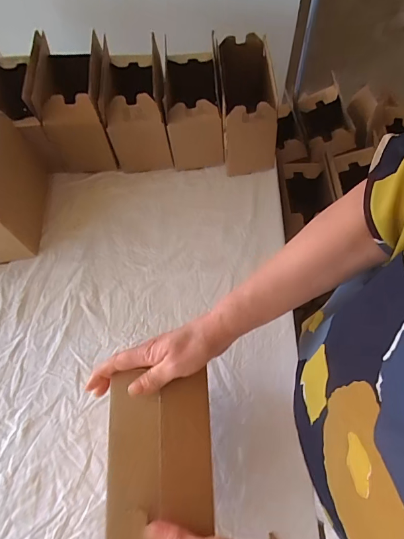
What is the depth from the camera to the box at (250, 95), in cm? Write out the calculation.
Opposite edges: (247, 34), (258, 172)
Physical span parallel to the image plane ≈ 29.3 cm
Span in pixels = √((258 - 247)² + (172 - 34)²) = 138 px
Focal length ≈ 380 px
Depth = focal length × physical span / span in pixels = 380 × 29.3 / 138 = 80.7 cm
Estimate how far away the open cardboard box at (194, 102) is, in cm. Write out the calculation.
Opposite edges: (165, 40), (178, 170)
Physical span parallel to the image plane ≈ 28.2 cm
Span in pixels = √((178 - 165)² + (170 - 40)²) = 131 px
Depth = focal length × physical span / span in pixels = 380 × 28.2 / 131 = 81.8 cm
